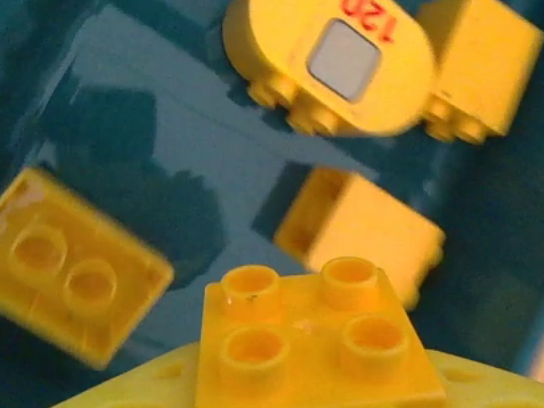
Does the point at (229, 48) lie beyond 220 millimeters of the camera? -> No
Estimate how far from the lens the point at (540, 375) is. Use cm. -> 14.3 centimeters
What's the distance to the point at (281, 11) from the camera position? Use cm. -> 13.7 centimeters
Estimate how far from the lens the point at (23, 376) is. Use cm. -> 15.4 centimeters
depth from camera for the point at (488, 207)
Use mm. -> 176 millimeters
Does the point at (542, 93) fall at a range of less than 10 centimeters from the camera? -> No
